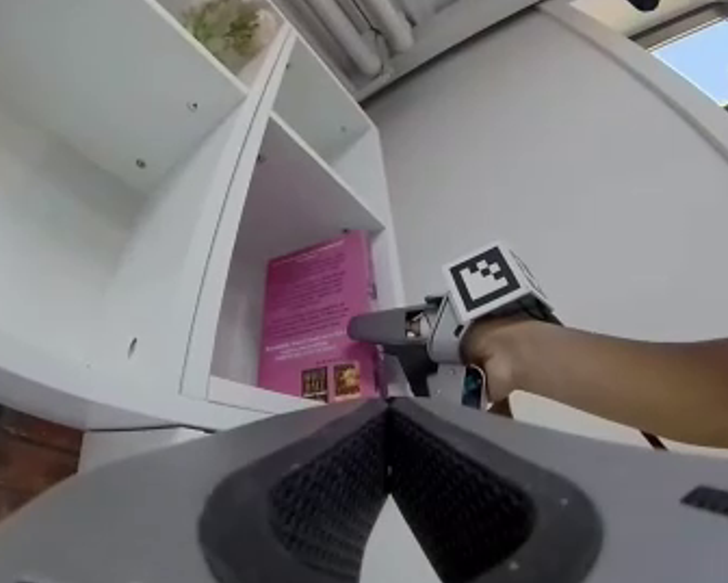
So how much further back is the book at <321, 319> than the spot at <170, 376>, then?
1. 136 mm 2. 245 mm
2. 245 mm
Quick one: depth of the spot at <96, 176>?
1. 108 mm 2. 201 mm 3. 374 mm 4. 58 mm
3. 374 mm
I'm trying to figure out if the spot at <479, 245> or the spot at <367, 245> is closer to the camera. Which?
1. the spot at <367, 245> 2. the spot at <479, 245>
1. the spot at <367, 245>
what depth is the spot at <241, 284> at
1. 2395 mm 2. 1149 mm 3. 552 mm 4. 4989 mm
3. 552 mm
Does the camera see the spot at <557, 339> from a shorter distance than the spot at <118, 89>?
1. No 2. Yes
2. Yes
